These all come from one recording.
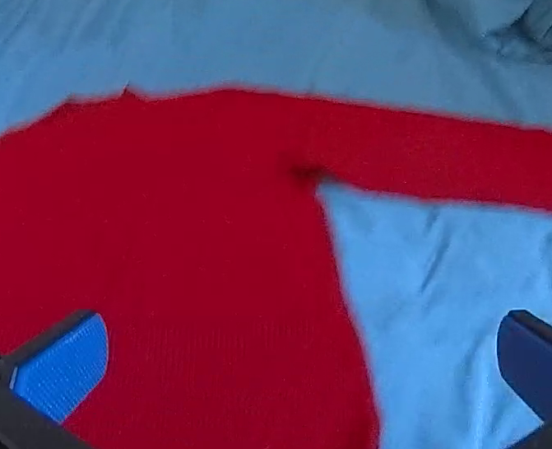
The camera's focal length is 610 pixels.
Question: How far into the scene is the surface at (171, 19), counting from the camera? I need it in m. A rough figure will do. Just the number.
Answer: 0.96

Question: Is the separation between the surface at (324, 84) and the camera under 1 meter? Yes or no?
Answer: Yes

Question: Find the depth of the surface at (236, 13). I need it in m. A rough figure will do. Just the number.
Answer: 0.94

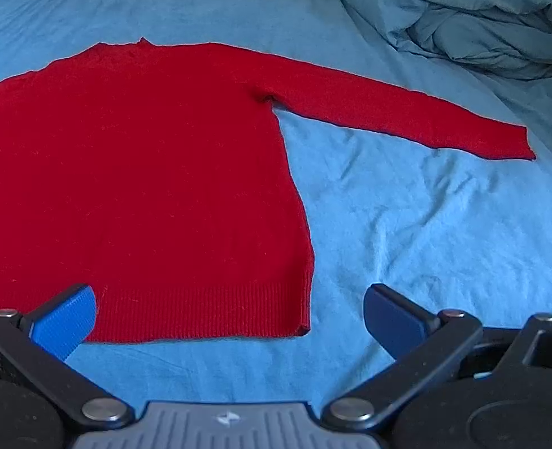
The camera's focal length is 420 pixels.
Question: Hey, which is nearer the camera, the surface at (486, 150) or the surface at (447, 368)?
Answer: surface at (447, 368)

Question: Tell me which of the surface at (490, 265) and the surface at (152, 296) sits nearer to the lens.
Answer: surface at (152, 296)

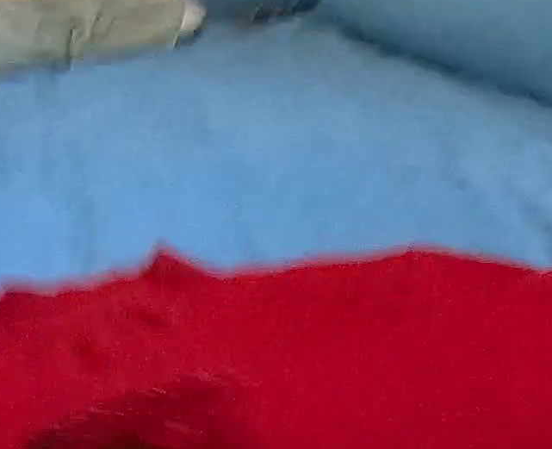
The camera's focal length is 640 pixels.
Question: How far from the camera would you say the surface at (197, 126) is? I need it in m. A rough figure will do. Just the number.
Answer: 0.60

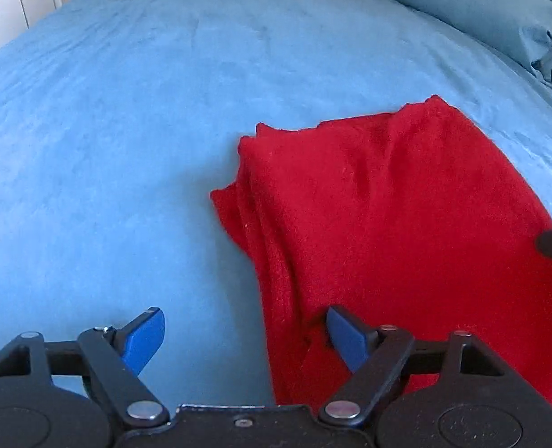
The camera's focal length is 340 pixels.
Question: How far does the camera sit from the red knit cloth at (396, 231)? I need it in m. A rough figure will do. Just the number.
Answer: 0.18

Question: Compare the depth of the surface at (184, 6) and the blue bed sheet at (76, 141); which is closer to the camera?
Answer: blue bed sheet at (76, 141)

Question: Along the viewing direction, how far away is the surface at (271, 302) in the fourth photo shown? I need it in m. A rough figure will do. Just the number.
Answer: 0.15

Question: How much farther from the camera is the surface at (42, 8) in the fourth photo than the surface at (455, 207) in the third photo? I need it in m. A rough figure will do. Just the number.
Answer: 0.65

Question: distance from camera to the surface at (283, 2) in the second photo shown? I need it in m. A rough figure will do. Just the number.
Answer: 0.89

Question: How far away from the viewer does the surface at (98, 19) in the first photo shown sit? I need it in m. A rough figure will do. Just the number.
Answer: 1.01

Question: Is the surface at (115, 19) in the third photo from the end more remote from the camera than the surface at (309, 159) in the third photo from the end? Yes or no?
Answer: Yes

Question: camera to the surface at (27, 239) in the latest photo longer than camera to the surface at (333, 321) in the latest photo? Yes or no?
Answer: Yes

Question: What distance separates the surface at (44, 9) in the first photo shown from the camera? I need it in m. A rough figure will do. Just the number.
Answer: 1.10

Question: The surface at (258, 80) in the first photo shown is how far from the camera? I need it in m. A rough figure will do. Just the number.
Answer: 0.76

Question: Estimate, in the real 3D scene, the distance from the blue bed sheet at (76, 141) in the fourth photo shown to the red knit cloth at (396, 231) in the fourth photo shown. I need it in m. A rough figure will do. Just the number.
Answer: 0.28

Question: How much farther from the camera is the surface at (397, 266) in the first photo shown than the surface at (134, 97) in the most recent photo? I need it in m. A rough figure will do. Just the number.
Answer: 0.16

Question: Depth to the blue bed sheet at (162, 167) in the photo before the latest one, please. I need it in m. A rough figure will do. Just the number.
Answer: 0.50

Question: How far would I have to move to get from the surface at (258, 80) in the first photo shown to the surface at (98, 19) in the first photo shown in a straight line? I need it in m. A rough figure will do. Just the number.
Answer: 0.42

